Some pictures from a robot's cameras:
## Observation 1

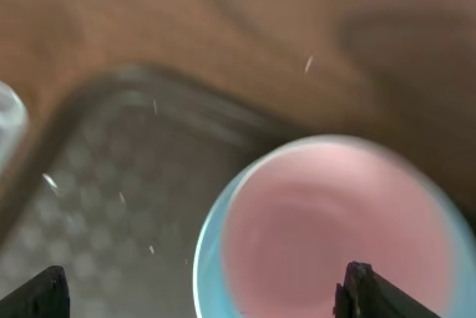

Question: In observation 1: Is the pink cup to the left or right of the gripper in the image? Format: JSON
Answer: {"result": "right"}

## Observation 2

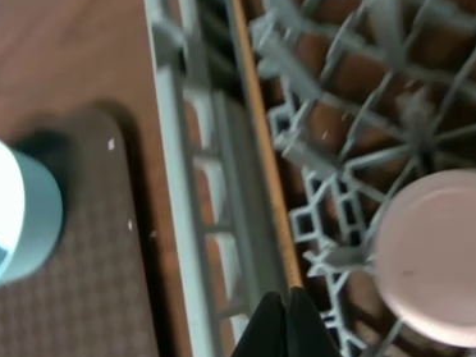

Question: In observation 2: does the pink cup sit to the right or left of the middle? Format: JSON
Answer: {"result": "right"}

